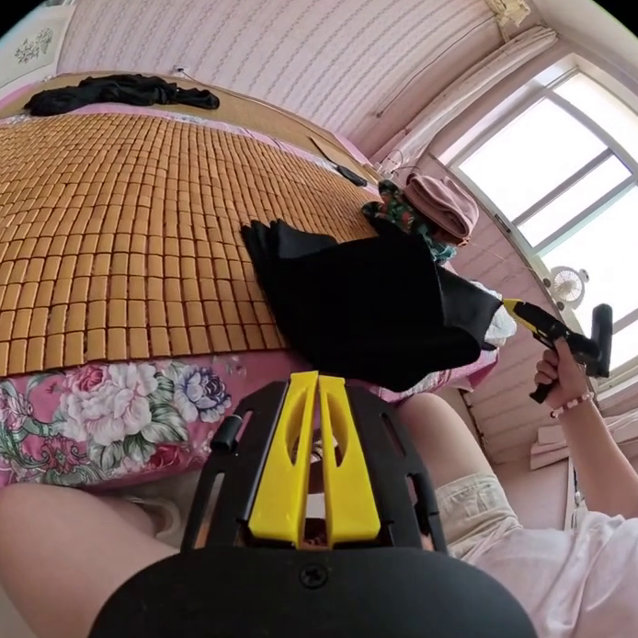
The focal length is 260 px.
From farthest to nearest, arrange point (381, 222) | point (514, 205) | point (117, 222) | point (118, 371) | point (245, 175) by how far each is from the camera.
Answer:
point (514, 205)
point (381, 222)
point (245, 175)
point (117, 222)
point (118, 371)

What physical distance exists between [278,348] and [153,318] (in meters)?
0.18

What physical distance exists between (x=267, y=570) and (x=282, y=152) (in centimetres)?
123.1

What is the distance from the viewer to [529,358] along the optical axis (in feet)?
5.11

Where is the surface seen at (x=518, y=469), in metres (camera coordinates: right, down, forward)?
(1.514, 1.038, 1.345)

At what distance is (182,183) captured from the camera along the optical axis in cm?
51.0

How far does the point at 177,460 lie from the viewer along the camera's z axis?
0.24 m

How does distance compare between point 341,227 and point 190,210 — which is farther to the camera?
point 341,227

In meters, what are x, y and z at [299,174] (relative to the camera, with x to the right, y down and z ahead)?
(-0.075, -0.551, 0.915)

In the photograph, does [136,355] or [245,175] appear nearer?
[136,355]

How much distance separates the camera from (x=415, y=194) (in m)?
0.87

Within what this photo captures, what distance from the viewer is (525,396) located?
155.1 centimetres

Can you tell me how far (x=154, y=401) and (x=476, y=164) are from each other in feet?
9.75

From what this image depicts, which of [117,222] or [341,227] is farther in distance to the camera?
[341,227]

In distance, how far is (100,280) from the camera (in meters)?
0.28

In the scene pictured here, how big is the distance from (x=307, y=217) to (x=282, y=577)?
2.512 ft

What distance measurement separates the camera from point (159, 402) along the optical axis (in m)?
0.25

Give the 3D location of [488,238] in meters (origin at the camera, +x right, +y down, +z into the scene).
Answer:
(1.381, -0.729, 1.855)

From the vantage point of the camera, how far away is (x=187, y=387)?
282 mm

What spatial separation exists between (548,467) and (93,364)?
217.9 centimetres

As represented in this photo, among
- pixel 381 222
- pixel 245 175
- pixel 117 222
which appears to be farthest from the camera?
pixel 381 222

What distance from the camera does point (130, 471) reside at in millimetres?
202

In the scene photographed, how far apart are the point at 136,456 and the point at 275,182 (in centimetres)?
78.7
